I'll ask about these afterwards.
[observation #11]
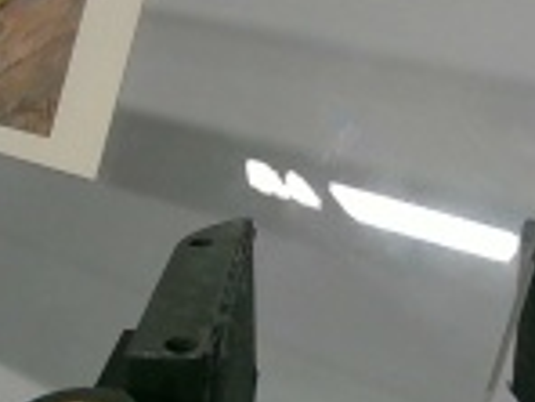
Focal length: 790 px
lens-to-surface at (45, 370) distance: 20.1 cm
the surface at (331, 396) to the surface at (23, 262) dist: 10.5 cm
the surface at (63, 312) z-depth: 21.2 cm
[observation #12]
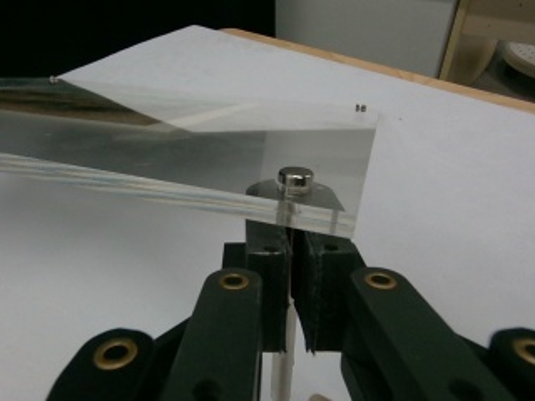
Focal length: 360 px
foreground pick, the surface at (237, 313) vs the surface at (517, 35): the surface at (237, 313)
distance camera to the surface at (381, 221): 20.5 cm
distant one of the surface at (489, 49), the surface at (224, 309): the surface at (489, 49)
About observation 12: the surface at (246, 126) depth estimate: 28.5 cm
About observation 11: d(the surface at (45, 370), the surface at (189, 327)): 13.1 cm
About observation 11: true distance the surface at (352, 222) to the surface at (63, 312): 8.1 cm
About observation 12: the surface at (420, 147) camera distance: 25.3 cm
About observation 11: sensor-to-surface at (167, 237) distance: 22.1 cm
